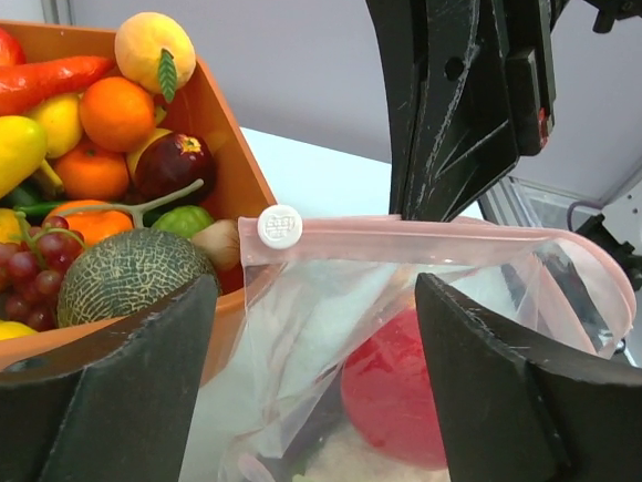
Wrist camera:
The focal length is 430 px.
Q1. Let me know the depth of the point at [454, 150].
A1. About 19.4 centimetres from the camera.

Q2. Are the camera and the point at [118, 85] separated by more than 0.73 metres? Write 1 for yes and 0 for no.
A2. 0

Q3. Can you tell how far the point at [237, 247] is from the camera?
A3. The depth is 38.0 centimetres.

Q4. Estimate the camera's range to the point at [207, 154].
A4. I'd estimate 42.5 centimetres.

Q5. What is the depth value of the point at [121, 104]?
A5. 42.1 centimetres.

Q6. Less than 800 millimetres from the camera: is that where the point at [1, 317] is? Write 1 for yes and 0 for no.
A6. 1

